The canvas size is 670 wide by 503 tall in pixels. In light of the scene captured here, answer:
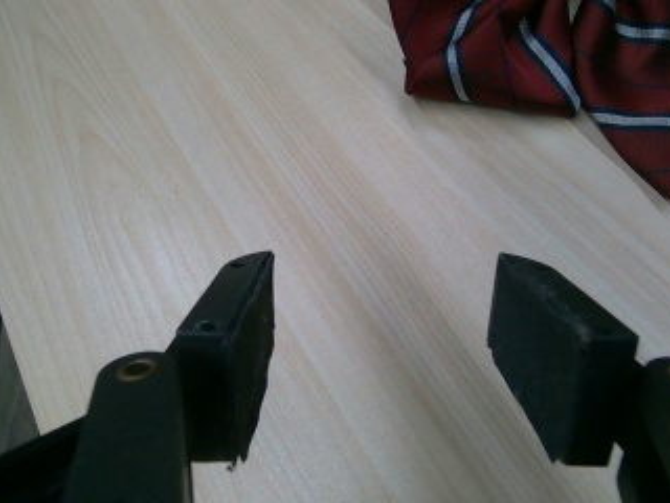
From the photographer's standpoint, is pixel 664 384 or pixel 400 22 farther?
pixel 400 22

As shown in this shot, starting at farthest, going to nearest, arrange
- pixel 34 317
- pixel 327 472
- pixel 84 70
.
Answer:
pixel 84 70 > pixel 34 317 > pixel 327 472

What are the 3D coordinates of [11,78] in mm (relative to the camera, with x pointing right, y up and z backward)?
(-177, 95, -248)

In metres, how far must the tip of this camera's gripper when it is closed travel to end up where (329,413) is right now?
0.071

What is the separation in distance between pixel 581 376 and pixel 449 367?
0.299 feet

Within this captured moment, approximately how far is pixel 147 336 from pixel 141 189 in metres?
0.068

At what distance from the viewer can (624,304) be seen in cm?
15.2

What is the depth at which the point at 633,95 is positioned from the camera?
166mm

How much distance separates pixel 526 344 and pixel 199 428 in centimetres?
6.0

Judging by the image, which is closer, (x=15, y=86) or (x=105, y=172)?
(x=105, y=172)

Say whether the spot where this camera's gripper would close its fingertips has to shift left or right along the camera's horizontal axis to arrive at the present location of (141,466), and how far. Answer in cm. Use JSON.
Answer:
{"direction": "left", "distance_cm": 3.1}

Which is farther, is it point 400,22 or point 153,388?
point 400,22

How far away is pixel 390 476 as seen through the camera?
15.1 centimetres

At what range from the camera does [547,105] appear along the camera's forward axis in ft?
0.562

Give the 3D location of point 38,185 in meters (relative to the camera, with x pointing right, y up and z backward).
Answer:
(-0.144, 0.032, -0.221)

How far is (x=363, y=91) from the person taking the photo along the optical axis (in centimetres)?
19.9

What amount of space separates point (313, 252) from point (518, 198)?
81 millimetres

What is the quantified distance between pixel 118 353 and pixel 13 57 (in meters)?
0.188

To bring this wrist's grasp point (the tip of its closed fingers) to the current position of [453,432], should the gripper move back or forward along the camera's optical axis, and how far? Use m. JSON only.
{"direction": "forward", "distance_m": 0.038}

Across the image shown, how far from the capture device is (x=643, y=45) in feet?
0.552

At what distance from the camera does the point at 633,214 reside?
0.525ft

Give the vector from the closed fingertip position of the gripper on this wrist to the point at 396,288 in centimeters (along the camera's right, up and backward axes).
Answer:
(1.3, -0.7, -5.7)

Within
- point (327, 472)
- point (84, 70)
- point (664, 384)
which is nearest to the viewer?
point (664, 384)

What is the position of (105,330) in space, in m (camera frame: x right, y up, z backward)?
(-0.095, -0.033, -0.189)

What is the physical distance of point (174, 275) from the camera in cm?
19.0

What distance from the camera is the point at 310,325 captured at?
0.172 m
